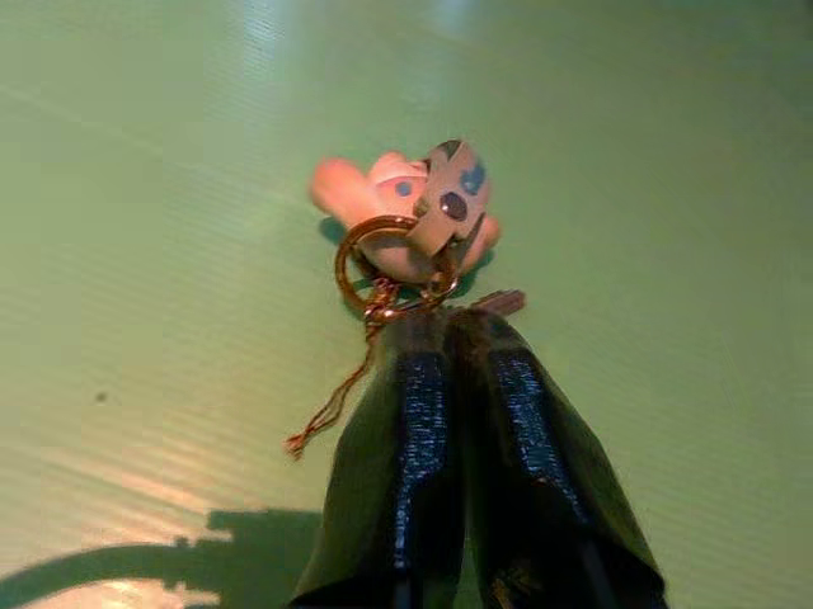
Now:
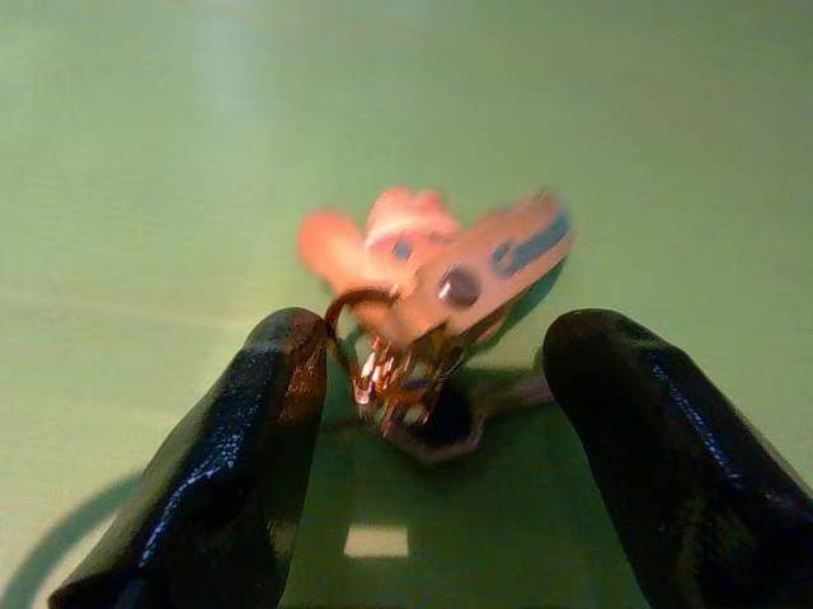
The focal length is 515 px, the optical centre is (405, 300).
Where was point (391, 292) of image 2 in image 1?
moved
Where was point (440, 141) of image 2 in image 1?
[470, 104]
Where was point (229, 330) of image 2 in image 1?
[297, 176]
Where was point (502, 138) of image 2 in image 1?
[516, 115]
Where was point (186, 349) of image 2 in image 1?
[264, 179]
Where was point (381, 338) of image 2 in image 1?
moved
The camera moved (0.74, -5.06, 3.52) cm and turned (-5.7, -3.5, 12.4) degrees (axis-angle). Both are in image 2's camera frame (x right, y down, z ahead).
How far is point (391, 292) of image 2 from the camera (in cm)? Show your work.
Match in image 1: it moved, so can't triangulate
Depth ≈ 10.6 cm
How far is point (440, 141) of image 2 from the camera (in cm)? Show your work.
Match in image 1: (470, 104)
Lens distortion: small
Corrected for the turn = (470, 104) rotated by (5.7, 3.5, -12.4) degrees = (454, 28)
Parallax in y = 28 - 141 = -113 px
Pixels from centre = 28 - 300 = -272 px
Depth = (focal length × move down - pixels from centre × move ahead) / parallax = (515 × (-5.06) - (-272) × 3.52) / (-113) = (-2605.9 - (-957.44)) / (-113) = -1648.46 / (-113) = 14.6 cm
